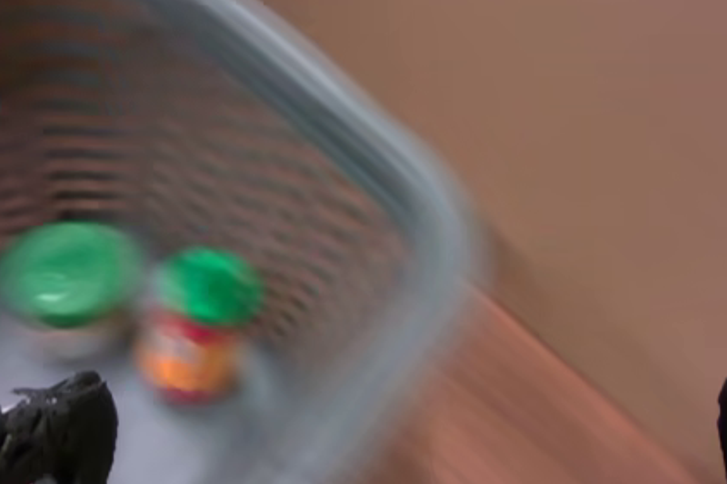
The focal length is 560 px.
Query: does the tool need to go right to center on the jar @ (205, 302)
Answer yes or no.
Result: No
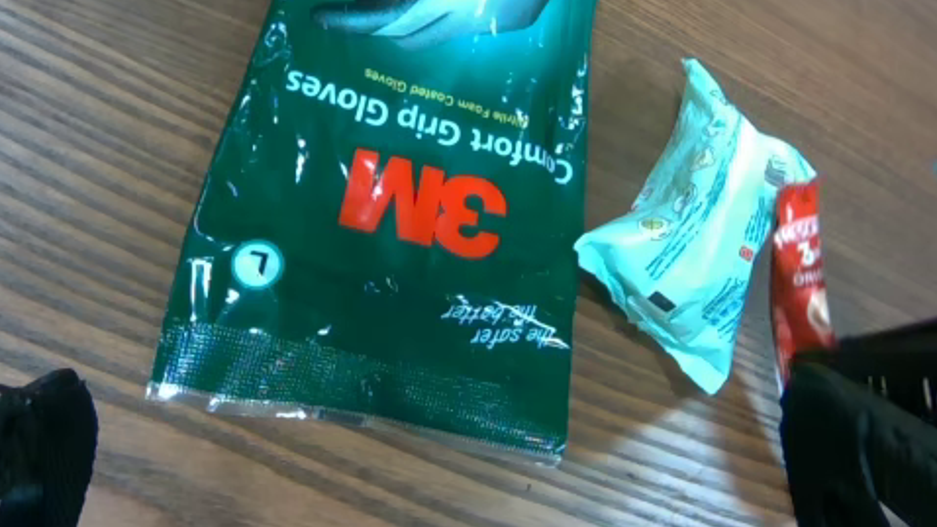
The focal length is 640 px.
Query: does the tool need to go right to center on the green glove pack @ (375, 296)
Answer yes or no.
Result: No
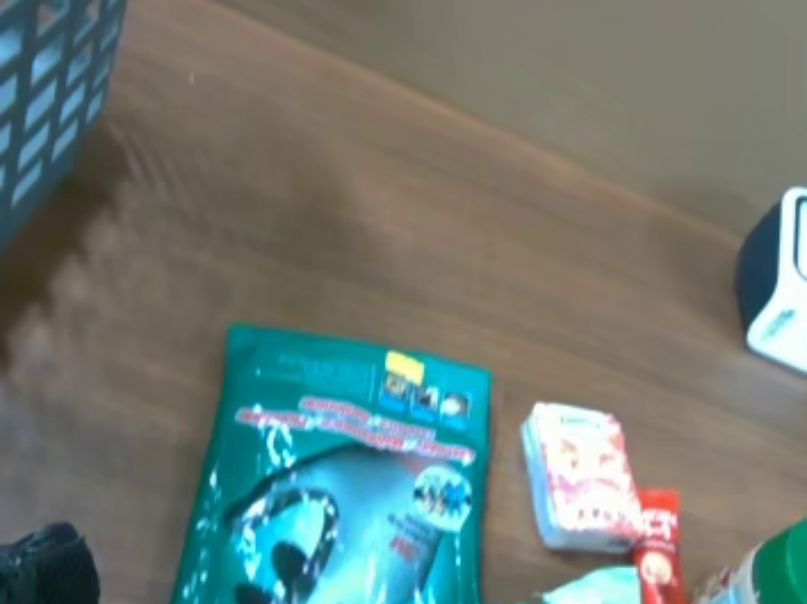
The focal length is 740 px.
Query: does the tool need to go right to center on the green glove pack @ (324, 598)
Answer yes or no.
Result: No
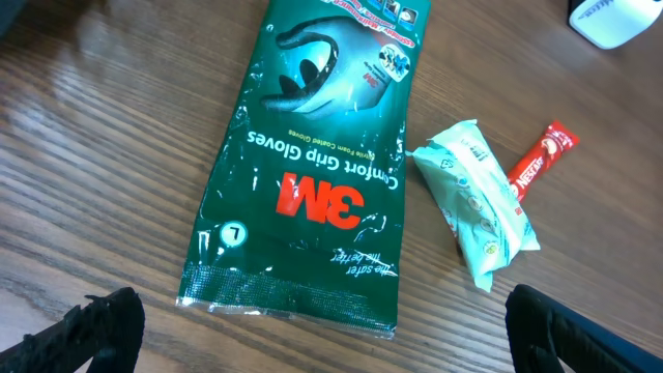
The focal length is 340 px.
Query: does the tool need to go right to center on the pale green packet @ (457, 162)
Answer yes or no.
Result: Yes
